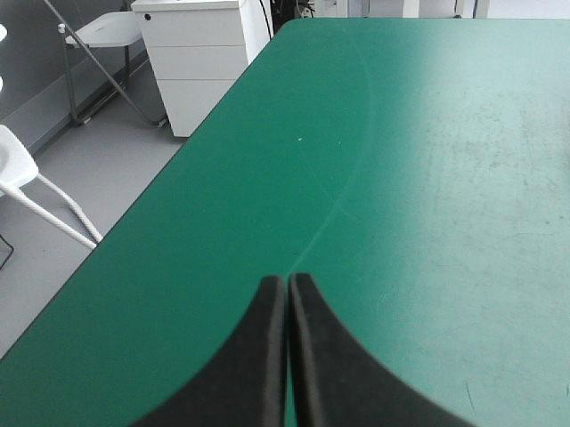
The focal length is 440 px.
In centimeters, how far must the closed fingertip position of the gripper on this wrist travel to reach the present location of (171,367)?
20.8

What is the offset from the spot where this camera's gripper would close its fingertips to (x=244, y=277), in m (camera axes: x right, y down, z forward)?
(-0.031, 0.036, 0.224)

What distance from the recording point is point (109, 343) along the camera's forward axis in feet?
1.029

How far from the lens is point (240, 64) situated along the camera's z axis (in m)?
1.650

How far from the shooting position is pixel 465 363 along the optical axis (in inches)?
10.83

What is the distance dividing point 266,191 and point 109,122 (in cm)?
200.3

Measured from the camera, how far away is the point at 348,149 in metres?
0.457

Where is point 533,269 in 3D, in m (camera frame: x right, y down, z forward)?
(0.182, 0.056, 0.321)

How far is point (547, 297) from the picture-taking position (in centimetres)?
30.2

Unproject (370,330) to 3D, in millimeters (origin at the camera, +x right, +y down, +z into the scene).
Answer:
(60, 94, 298)

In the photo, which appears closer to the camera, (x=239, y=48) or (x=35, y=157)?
(x=239, y=48)

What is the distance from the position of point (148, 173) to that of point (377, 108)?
1.487 metres

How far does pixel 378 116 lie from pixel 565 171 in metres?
0.187

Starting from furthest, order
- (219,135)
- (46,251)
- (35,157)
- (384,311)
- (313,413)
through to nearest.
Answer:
(35,157) → (46,251) → (219,135) → (384,311) → (313,413)

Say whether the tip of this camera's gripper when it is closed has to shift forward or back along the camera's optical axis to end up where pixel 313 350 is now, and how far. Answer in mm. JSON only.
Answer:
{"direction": "back", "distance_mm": 40}

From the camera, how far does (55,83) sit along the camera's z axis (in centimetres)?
224.6

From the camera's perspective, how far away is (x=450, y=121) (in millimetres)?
473

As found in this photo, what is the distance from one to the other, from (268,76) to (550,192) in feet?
1.205

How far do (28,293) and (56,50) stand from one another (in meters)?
1.349

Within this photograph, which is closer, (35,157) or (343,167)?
(343,167)

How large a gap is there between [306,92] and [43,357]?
397 mm

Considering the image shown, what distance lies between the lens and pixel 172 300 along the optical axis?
0.336 meters

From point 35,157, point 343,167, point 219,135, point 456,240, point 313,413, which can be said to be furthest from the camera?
point 35,157

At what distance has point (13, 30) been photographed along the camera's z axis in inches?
78.22

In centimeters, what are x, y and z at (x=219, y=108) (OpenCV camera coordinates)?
(-7.7, -10.3, 55.0)

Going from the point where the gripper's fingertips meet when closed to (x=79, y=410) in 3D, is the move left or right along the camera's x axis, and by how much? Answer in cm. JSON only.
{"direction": "left", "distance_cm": 12.8}

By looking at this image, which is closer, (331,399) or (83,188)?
(331,399)
